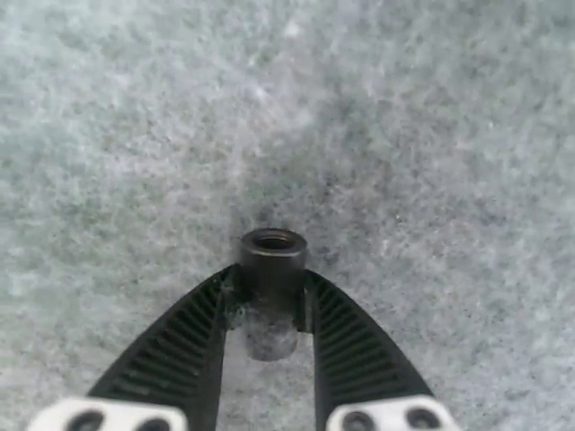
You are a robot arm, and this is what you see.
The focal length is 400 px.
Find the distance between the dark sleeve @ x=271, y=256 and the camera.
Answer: 10.7cm
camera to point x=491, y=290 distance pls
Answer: 13.0cm
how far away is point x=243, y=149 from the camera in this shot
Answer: 11.5cm
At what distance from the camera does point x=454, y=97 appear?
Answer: 11.2cm
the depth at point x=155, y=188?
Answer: 11.8cm
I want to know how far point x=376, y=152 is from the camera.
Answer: 11.6cm
